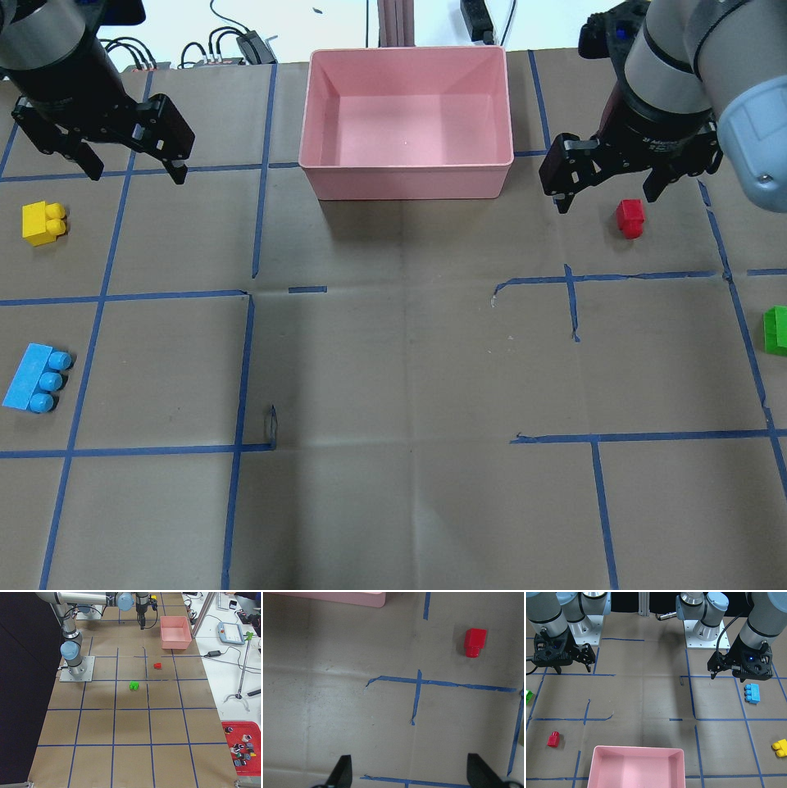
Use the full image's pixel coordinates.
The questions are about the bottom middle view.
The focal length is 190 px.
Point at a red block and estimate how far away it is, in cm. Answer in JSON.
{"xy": [475, 641], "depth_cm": 38.4}
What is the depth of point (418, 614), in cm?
41.1
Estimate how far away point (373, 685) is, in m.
0.429
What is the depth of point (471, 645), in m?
0.385
